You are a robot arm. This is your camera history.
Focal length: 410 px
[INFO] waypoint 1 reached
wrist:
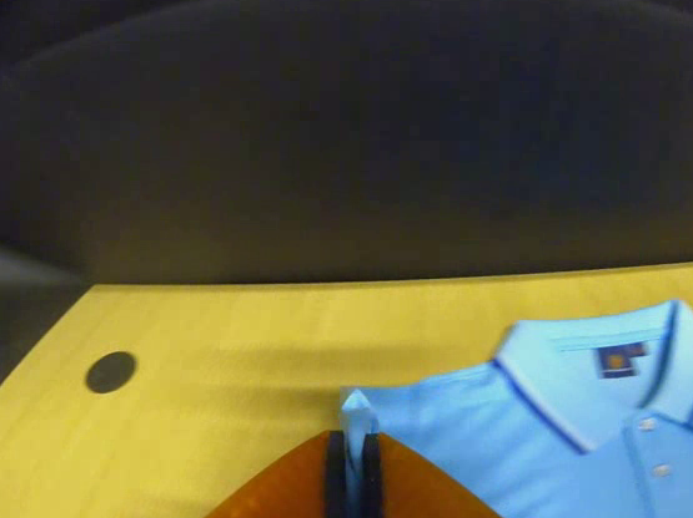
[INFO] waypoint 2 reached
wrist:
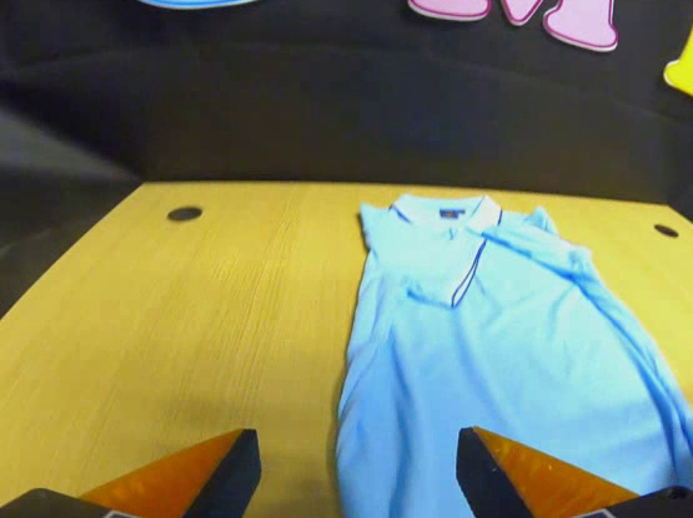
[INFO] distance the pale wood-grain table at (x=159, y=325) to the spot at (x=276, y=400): 148mm
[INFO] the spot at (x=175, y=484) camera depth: 94mm
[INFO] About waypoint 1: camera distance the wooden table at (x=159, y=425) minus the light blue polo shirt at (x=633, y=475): 82mm
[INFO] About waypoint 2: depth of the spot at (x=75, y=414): 243mm
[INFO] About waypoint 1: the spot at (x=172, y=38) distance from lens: 163mm
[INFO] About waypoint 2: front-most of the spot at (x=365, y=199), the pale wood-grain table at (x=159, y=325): the pale wood-grain table at (x=159, y=325)
